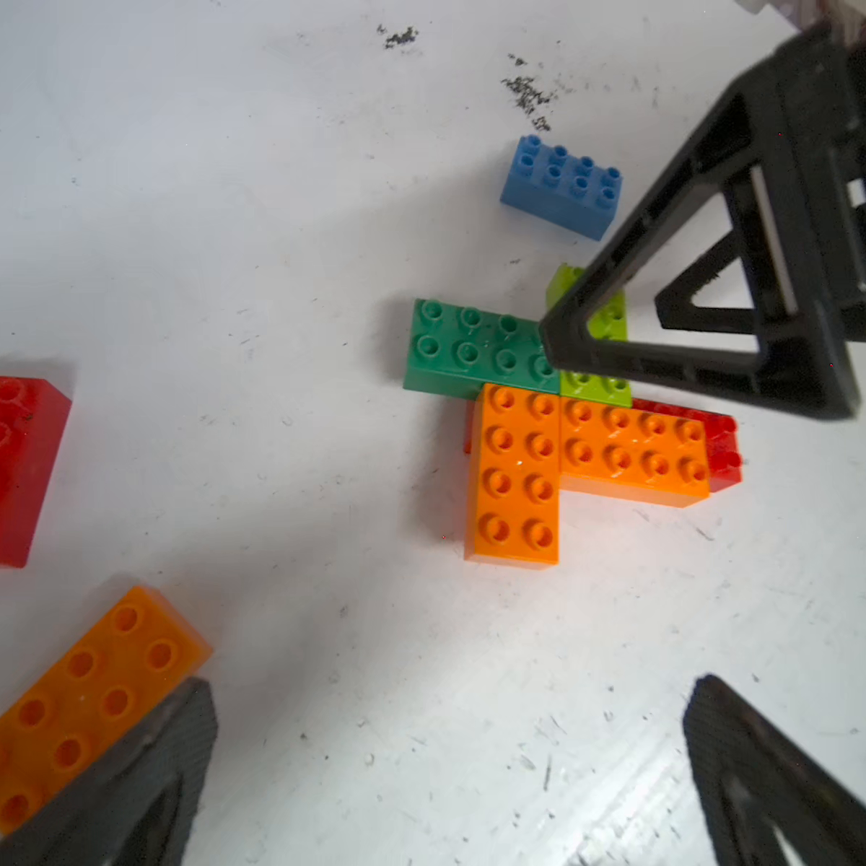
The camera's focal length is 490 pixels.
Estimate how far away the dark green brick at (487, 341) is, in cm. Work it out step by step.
Physical span ≈ 3.3 cm
Opposite edges: (481, 388), (492, 312)
Apparent span = √((492 - 481)² + (388 - 312)²) = 77 px
Distance = focal length · physical span / apparent span = 490 · 3.3 / 77 = 21.0 cm
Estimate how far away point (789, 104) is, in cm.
8.7
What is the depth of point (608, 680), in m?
0.199
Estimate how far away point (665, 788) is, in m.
0.189
